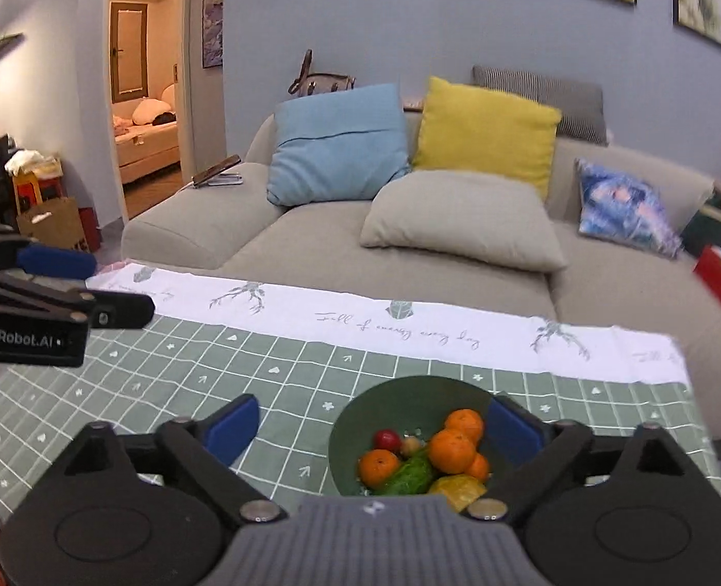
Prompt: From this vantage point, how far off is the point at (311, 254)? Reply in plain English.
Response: It's 32.9 inches away.

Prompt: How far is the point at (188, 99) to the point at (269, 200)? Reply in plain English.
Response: I'd say 84.7 inches.

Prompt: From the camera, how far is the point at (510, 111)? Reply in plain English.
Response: Close to 40.8 inches.

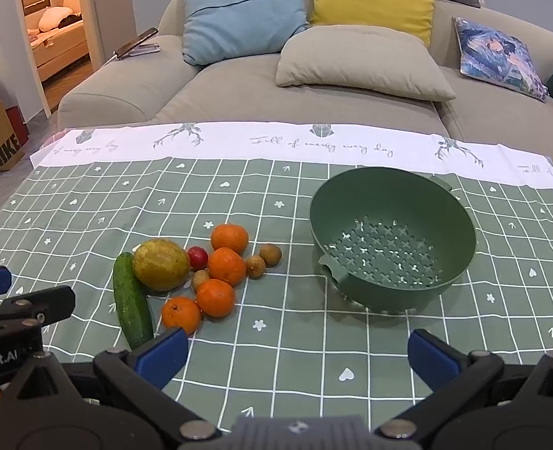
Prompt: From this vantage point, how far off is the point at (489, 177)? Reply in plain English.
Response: It's 21.8 inches away.

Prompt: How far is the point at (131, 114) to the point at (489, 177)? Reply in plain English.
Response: I'd say 32.8 inches.

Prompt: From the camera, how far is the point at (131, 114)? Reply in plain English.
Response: Close to 31.2 inches.

